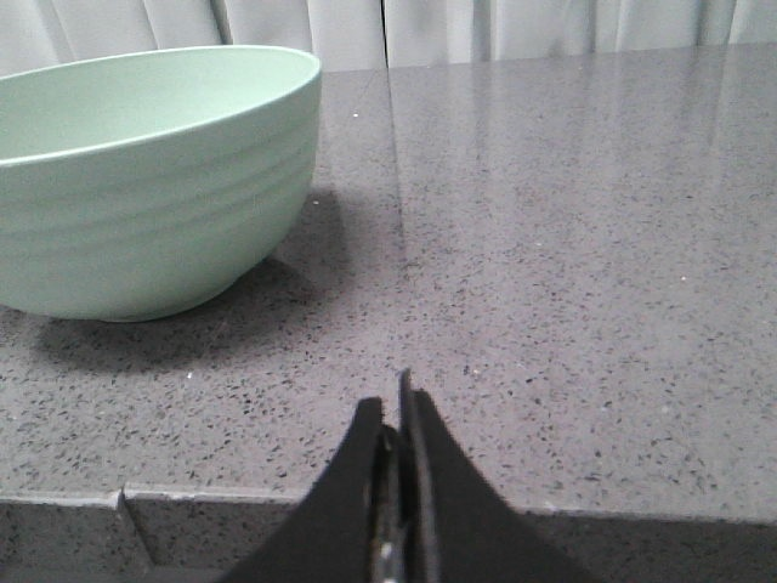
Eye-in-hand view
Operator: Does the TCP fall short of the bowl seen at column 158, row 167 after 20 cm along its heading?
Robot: no
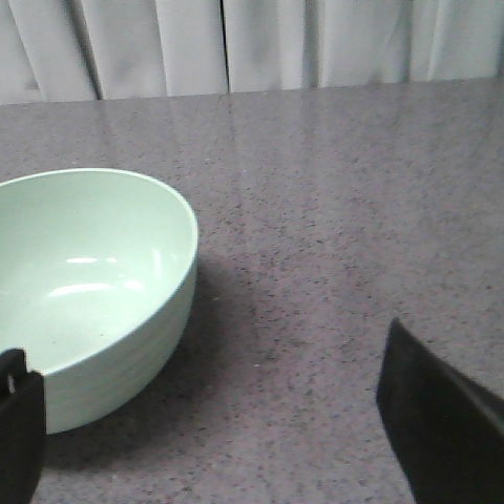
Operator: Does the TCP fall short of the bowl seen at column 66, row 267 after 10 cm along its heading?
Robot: yes
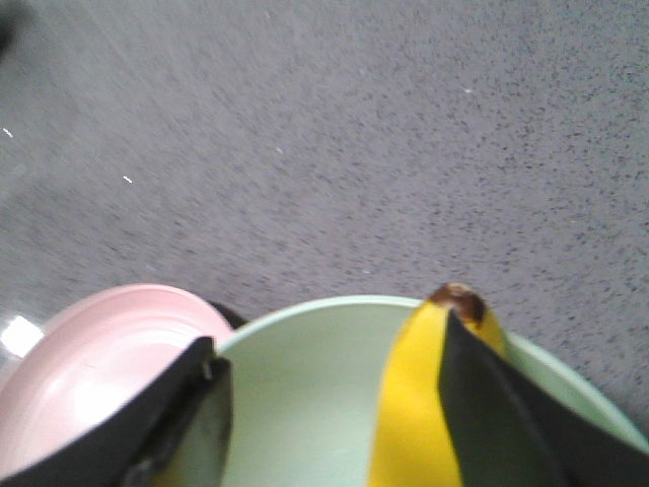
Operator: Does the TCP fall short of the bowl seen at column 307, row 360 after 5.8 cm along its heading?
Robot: yes
